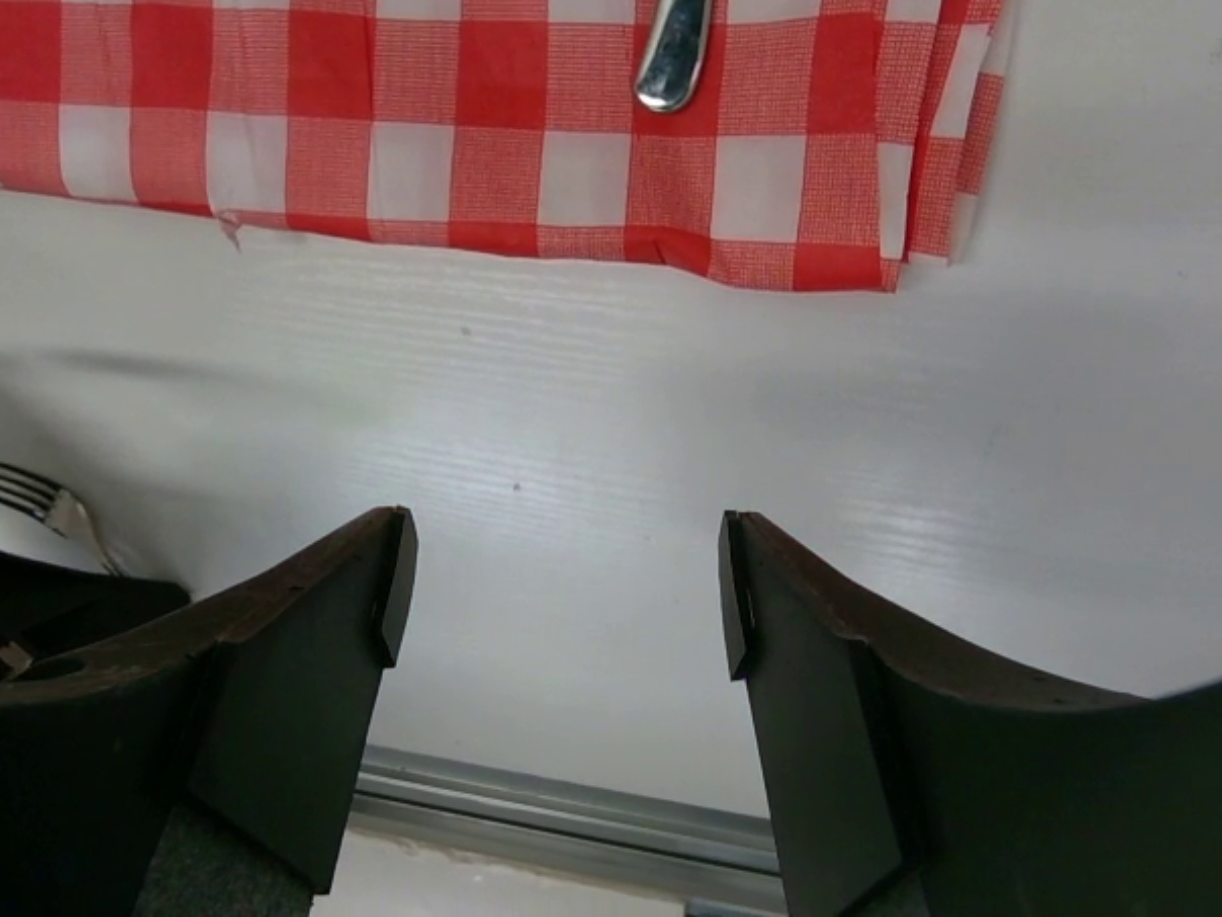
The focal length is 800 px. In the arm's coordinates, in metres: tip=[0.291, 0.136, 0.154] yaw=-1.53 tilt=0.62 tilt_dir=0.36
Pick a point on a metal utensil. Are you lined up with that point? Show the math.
Metal utensil: pixel (672, 37)
Where the gripper would land if lowered straight down: (666, 370)
Gap right in the picture ≈ 0.002 m
Gap up in the picture ≈ 0.104 m
Picture right, in the arm's axes = (cos(yaw), sin(yaw)) = (cos(-1.53), sin(-1.53)) = (0.041, -0.999)
Picture up, in the arm's axes = (-sin(yaw), cos(yaw)) = (0.999, 0.041)
Move = gap right · picture right + gap up · picture up = 0.002 · (0.041, -0.999) + 0.104 · (0.999, 0.041) = (0.104, 0.002) m
New position = tip + move = (0.291, 0.136) + (0.104, 0.002) = (0.395, 0.138) m
Distance to move = √(0.104² + 0.002²) = 0.104 m
Lined up (within 0.02 m)? 0.104 ≥ 0.02, so no
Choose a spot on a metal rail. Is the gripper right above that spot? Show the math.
Metal rail: pixel (577, 816)
Where the gripper would land if lowered straight down: (666, 370)
Gap right in the picture ≈ -0.033 m
Gap up in the picture ≈ -0.206 m
Picture right, in the arm's axes = (cos(yaw), sin(yaw)) = (cos(-1.53), sin(-1.53)) = (0.041, -0.999)
Picture up, in the arm's axes = (-sin(yaw), cos(yaw)) = (0.999, 0.041)
Move = gap right · picture right + gap up · picture up = -0.033 · (0.041, -0.999) + (-0.206) · (0.999, 0.041) = (-0.207, 0.025) m
New position = tip + move = (0.291, 0.136) + (-0.207, 0.025) = (0.084, 0.161) m
Distance to move = √((-0.207)² + 0.025²) = 0.209 m
Lined up (within 0.02 m)? 0.209 ≥ 0.02, so no
